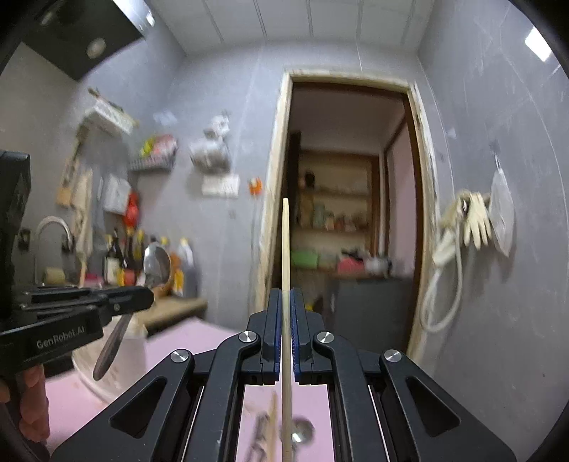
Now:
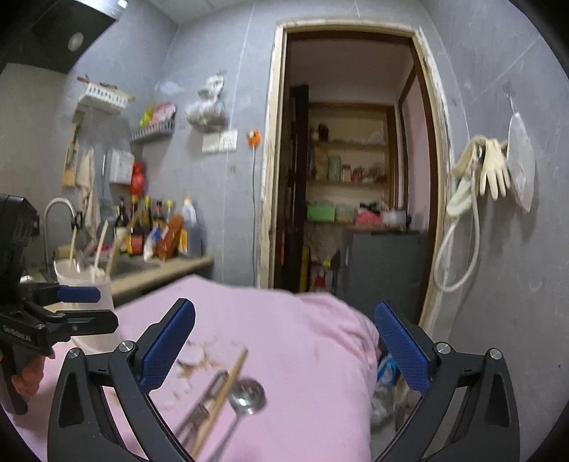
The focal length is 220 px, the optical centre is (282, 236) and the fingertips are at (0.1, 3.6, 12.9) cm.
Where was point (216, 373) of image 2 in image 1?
[257, 417]
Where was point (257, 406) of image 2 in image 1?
[308, 439]
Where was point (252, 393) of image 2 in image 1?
[304, 430]
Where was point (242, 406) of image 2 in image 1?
[297, 442]
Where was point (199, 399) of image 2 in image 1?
[251, 441]
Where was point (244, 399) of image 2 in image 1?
[298, 436]
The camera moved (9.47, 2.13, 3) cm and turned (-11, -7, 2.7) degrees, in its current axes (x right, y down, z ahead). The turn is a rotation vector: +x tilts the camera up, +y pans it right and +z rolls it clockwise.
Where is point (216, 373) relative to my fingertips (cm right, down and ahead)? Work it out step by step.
In image 1: (257, 417)
Lens distortion: too large to triangulate
Depth by eye ≈ 24.8 cm
Right of the camera ≈ -9.0 cm
Down from the camera ≈ 18.8 cm
Offset = (right, down, depth) − fingertips = (-9.0, 18.8, 24.8) − (0.1, 3.6, 12.9) = (-9.1, 15.2, 11.9) cm
Between the fingers? no
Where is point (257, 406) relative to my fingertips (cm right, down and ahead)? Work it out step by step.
In image 1: (308, 439)
Lens distortion: too large to triangulate
Depth by eye ≈ 18.7 cm
Right of the camera ≈ -2.8 cm
Down from the camera ≈ 18.7 cm
Offset = (right, down, depth) − fingertips = (-2.8, 18.7, 18.7) − (0.1, 3.6, 12.9) = (-2.9, 15.1, 5.8) cm
Between the fingers? no
